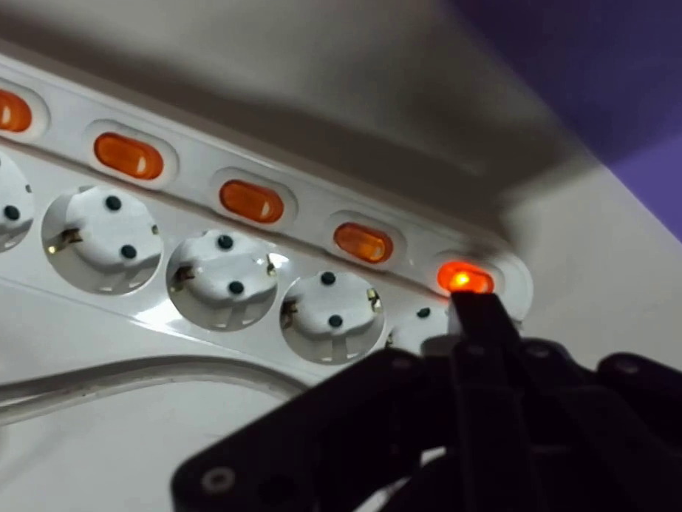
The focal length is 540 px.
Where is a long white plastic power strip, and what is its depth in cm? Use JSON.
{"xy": [76, 114], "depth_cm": 17.6}
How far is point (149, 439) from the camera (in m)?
0.257
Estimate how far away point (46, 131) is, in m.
0.176
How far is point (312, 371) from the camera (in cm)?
21.1
